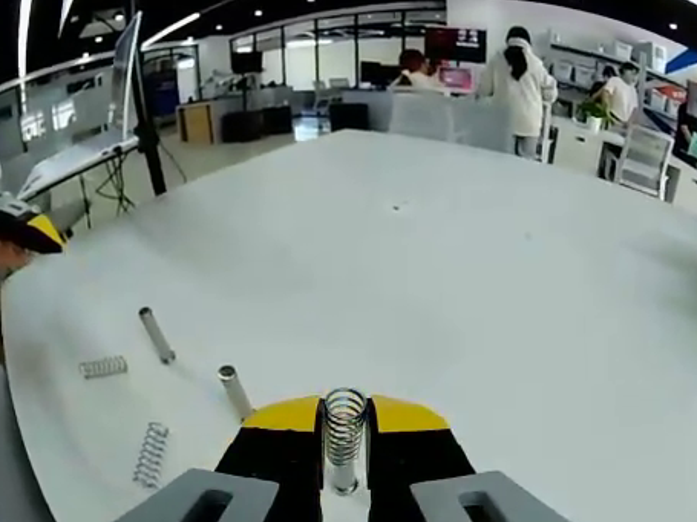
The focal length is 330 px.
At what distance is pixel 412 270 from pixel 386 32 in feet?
18.865

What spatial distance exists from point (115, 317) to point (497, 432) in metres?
0.387

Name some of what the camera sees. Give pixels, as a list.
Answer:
- spring (345,441)

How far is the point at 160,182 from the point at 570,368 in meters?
0.872

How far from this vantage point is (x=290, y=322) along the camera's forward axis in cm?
30.0

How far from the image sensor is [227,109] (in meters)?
4.241

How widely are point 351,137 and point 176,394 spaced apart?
1012mm

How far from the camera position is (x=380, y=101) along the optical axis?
4133 mm

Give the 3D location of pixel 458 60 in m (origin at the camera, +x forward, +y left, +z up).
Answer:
(2.561, -1.083, 1.923)

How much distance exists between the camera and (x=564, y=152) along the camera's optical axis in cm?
203.1

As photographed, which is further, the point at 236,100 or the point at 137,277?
the point at 236,100

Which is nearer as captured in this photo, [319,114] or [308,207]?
[308,207]

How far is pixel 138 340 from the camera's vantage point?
0.268 m

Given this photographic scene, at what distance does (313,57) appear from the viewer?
4792 millimetres

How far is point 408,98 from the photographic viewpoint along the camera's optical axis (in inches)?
40.44

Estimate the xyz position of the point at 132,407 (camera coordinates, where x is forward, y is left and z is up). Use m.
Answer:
(0.202, 0.175, -0.122)

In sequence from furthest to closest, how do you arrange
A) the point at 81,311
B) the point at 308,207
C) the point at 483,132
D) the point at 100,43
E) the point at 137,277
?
the point at 100,43, the point at 483,132, the point at 308,207, the point at 137,277, the point at 81,311

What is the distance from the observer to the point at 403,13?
426.5 cm
